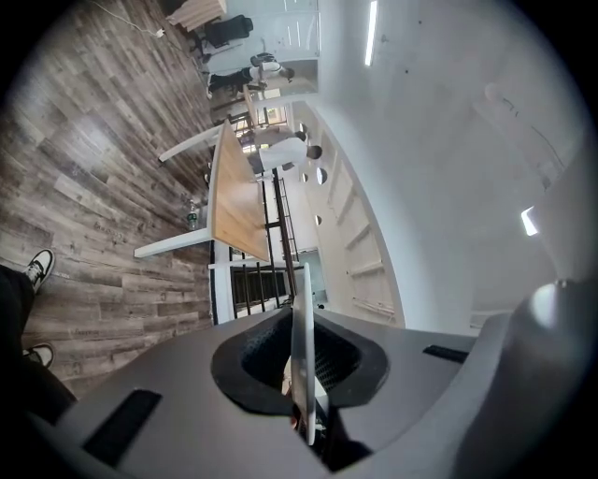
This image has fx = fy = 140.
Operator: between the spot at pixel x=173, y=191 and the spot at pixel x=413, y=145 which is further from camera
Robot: the spot at pixel x=413, y=145
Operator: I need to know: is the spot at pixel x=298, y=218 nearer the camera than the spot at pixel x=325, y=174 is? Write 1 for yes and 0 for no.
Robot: 0
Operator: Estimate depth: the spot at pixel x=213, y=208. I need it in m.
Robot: 0.58 metres
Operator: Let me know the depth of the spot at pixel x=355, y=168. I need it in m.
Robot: 1.83 metres
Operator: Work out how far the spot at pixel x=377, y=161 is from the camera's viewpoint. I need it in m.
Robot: 1.91 metres
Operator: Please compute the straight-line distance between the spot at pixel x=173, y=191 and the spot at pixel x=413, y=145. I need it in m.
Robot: 3.42 metres
